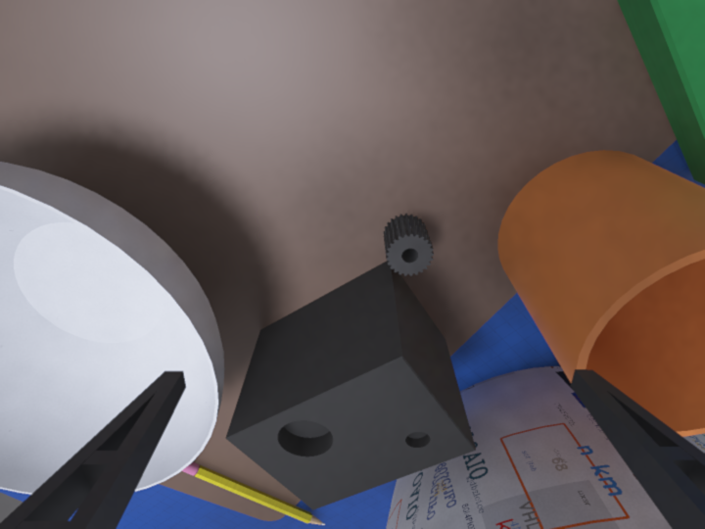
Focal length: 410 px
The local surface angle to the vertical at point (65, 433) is 34 degrees.
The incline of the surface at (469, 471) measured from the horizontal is 77 degrees.
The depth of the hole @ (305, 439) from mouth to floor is 0.010 m.
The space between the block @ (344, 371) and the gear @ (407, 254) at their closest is 0.006 m.
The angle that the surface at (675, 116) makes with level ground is 90 degrees.
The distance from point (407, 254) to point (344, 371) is 0.063 m.
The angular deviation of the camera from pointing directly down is 30 degrees.
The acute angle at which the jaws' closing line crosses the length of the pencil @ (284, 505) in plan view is 37 degrees.
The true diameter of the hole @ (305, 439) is 0.023 m.
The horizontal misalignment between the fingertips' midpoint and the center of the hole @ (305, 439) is 0.072 m.
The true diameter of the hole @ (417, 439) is 0.010 m.
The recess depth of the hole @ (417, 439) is 0.005 m.
